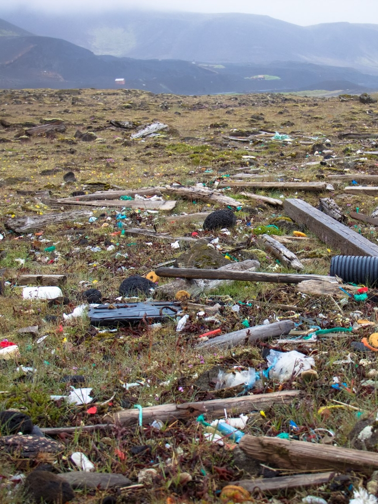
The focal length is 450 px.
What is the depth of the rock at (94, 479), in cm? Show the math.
Endpoints: (63, 478), (131, 481)
Physical size ≈ 33.0 cm
Size in the image = √((131 − 63)² + (481 − 478)²) = 68 px
Depth = focal length × physical size ÷ size in the image = 450 × 33.0 ÷ 68 = 218.4 cm
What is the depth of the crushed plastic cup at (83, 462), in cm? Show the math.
Endpoints: (73, 452), (90, 470)
Physical size ≈ 13.1 cm
Size in the image = √((90 − 73)² + (470 − 452)²) = 25 px
Depth = focal length × physical size ÷ size in the image = 450 × 13.1 ÷ 25 = 235.8 cm
